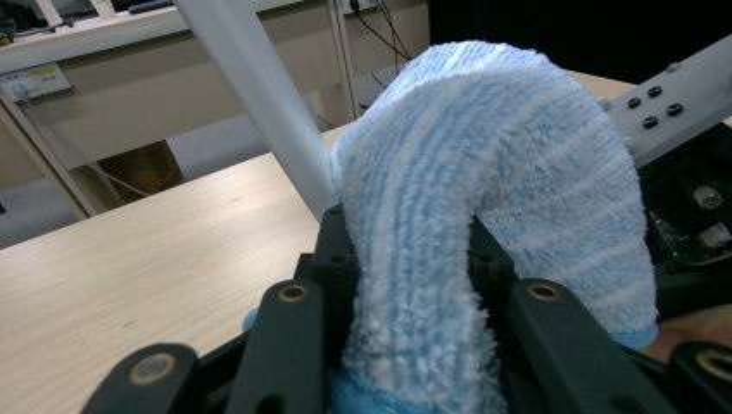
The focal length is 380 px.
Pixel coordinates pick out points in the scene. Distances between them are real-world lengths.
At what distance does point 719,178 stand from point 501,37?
57.91 inches

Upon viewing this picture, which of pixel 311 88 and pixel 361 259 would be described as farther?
pixel 311 88

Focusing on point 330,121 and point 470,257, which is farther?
point 330,121

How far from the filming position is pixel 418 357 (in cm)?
7.0

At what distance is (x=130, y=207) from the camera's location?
435 mm

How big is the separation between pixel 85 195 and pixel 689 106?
5.945 ft

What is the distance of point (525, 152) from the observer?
8.9cm

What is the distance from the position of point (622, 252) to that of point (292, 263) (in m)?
0.256

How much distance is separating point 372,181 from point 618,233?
0.063 m

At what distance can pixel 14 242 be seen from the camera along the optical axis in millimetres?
1664

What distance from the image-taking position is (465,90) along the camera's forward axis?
3.51 inches

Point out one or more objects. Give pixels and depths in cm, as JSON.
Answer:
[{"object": "blue cloth", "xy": [482, 188], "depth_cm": 8.8}]

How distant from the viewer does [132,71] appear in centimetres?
131.1

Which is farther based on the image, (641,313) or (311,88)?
(311,88)

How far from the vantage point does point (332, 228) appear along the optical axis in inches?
3.66

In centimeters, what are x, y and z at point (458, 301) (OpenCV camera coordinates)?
(1.8, 1.8, 7.3)

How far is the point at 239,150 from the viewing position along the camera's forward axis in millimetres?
2079

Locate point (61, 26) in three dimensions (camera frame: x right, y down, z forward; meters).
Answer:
(-1.138, -0.678, 1.390)
